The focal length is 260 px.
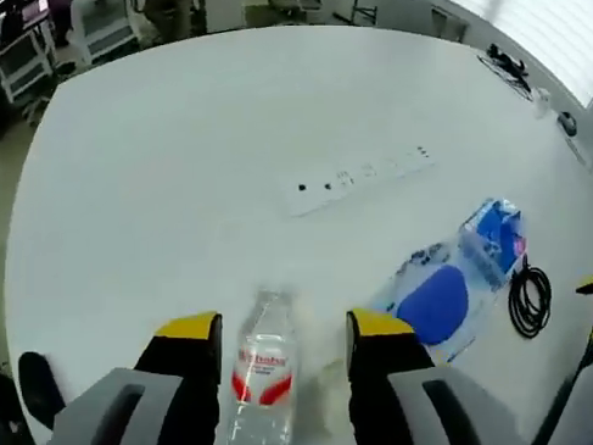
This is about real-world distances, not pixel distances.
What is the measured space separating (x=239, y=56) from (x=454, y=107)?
529 mm

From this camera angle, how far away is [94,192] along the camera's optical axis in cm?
27.9

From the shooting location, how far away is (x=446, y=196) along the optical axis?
34.6cm

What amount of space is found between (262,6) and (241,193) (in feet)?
10.995

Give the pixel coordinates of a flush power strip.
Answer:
(361, 176)

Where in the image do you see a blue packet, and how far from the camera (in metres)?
(494, 232), 0.295 metres

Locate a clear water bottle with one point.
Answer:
(262, 378)

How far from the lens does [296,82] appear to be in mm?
444

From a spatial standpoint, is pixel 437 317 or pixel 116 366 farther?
pixel 437 317

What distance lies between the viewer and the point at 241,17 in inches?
84.89

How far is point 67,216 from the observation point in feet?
0.833

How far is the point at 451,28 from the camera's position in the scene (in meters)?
1.393

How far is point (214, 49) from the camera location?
19.64 inches

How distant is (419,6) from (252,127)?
1534 mm

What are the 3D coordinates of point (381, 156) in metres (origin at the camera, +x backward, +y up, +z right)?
(-0.368, 0.098, 0.131)

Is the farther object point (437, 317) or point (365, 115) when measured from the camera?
point (365, 115)

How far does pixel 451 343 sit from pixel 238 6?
3.157m

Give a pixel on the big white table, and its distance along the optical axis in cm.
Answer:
(203,154), 33.1 cm

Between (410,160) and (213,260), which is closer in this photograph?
(213,260)

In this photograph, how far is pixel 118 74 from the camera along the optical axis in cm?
42.8

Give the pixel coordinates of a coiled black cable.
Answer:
(529, 299)

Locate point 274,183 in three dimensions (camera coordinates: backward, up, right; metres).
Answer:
(-0.320, 0.049, -0.027)
